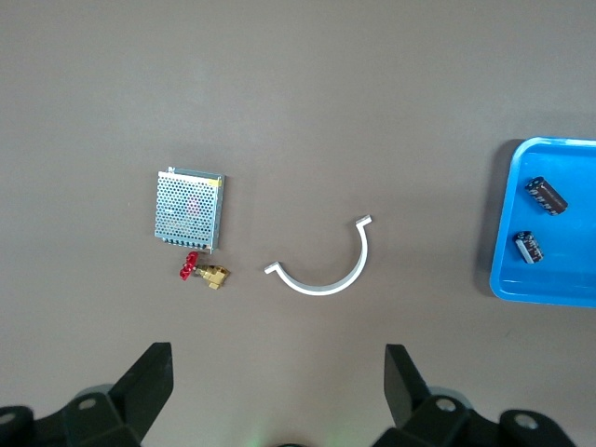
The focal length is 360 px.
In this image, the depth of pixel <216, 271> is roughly 0.624 meters.
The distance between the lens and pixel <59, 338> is 0.690 meters.
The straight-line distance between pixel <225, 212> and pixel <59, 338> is 0.420 meters.
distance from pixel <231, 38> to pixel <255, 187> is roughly 0.237 meters
